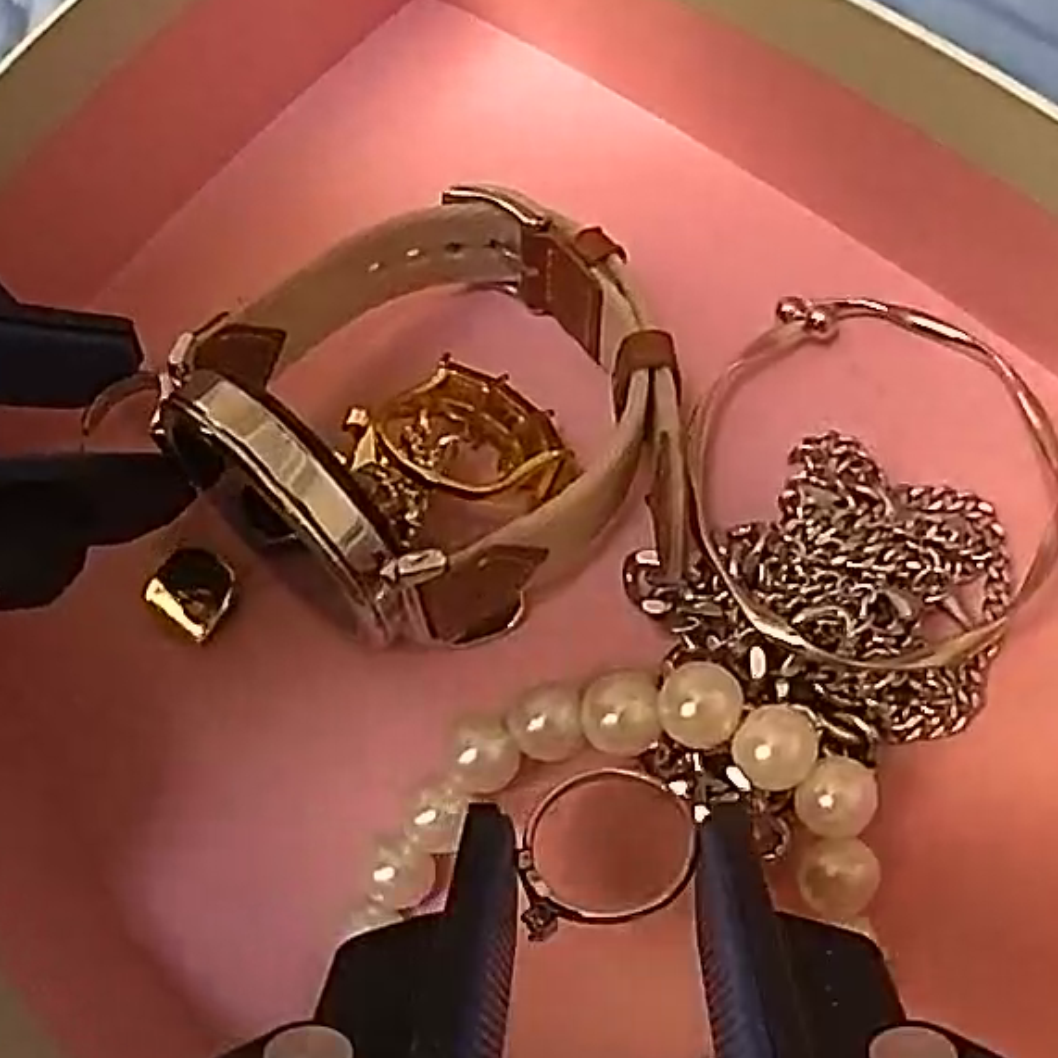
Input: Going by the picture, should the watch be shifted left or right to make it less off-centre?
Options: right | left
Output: right
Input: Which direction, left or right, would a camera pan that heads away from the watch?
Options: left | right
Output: right
